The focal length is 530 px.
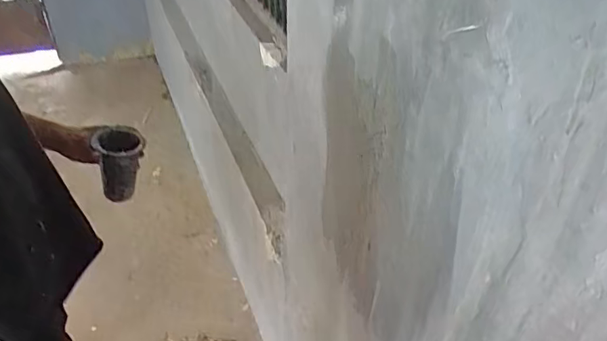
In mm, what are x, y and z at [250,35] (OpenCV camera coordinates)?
(-125, -323, 1271)

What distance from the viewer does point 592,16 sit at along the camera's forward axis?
1.084 feet

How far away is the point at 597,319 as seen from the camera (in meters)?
0.373

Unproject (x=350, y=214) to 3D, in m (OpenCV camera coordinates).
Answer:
(0.071, 0.067, 0.800)

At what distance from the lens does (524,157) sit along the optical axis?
40.7 centimetres

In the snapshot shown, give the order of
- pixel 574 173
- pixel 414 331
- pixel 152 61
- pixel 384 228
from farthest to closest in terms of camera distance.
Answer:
pixel 152 61, pixel 384 228, pixel 414 331, pixel 574 173

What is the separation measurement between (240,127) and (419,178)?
1.015m

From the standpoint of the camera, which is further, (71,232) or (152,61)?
(152,61)

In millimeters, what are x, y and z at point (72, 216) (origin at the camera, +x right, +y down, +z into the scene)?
(-402, 79, 925)

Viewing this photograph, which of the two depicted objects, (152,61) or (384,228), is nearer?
(384,228)

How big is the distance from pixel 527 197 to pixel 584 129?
0.265 ft

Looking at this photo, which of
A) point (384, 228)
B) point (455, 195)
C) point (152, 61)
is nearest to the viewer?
point (455, 195)

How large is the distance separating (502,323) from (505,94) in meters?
0.208

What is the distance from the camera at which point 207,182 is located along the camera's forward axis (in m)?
2.140

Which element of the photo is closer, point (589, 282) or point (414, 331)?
point (589, 282)

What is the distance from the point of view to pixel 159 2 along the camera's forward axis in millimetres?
2348

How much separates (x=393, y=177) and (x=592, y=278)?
31.0 centimetres

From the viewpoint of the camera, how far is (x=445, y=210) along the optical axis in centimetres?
57.3

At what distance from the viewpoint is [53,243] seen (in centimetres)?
85.5

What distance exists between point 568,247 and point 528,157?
7.1 centimetres

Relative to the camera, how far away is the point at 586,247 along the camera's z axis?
1.206ft

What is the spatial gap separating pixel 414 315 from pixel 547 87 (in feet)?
1.180

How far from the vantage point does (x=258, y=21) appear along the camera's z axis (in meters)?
1.333
